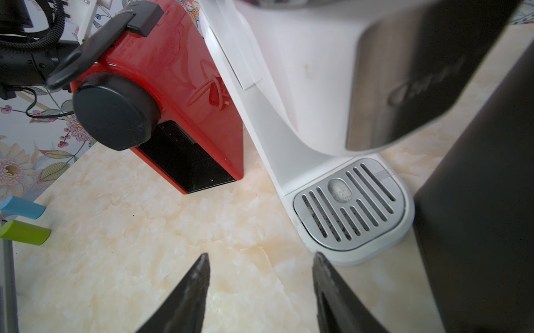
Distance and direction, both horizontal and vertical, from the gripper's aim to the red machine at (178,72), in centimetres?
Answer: left 9.4 cm / up 7.6 cm
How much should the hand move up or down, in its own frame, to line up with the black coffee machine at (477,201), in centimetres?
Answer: up 1.9 cm
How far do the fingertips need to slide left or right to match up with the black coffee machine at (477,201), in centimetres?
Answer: right 12.5 cm
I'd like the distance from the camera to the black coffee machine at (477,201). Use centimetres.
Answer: 10.8 cm
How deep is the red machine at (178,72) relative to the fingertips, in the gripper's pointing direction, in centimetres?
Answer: 16.5 cm
